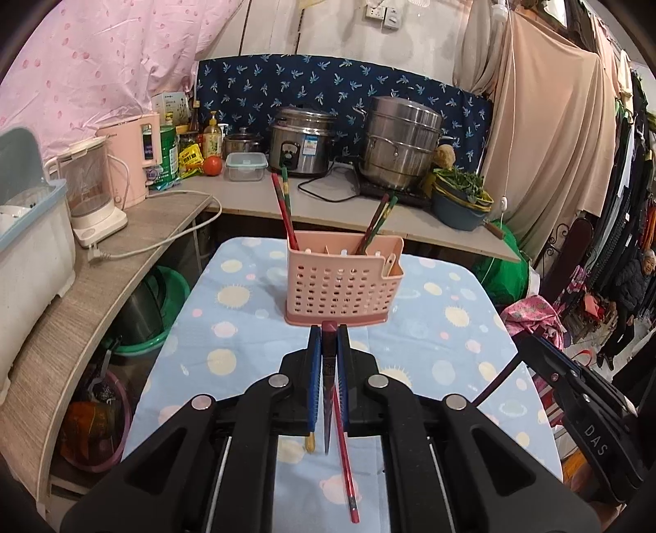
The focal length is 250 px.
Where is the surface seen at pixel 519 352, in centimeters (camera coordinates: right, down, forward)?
(13.2, 6.0, 13.0)

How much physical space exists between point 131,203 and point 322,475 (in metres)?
0.748

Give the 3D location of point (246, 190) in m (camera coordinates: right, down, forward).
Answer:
(-0.265, -0.242, 0.758)

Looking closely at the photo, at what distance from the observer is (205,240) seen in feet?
2.611

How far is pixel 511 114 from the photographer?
0.784 metres

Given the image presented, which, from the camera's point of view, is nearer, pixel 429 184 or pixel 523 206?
pixel 429 184

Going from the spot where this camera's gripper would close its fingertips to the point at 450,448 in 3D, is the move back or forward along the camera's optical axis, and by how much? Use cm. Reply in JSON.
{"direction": "back", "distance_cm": 8.5}

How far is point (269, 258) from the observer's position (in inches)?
21.99

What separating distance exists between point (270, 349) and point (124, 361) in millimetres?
487

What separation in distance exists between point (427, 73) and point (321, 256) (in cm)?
125.0

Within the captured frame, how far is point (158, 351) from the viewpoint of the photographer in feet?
1.625

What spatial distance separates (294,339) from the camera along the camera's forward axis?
0.393 metres

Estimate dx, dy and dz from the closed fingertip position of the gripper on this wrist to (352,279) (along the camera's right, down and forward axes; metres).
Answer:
(0.035, -0.014, 0.245)

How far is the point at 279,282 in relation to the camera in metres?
0.500

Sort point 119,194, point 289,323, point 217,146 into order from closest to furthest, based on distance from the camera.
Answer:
point 289,323 < point 119,194 < point 217,146

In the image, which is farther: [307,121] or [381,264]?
[307,121]

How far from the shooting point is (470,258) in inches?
34.48

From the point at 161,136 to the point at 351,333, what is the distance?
30.57 inches

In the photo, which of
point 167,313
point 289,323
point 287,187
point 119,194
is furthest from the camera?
point 167,313

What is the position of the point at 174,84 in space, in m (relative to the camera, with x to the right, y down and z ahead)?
(-0.693, -0.816, 0.748)

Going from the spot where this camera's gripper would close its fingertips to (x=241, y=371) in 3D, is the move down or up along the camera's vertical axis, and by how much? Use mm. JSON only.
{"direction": "down", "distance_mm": 119}

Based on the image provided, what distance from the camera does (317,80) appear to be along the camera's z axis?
902mm

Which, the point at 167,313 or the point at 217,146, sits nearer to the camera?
the point at 167,313

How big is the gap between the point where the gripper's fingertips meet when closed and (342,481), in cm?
24.3

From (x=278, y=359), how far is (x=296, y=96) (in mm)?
1090

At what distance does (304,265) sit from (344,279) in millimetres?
64

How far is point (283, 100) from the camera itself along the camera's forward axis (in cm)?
96.6
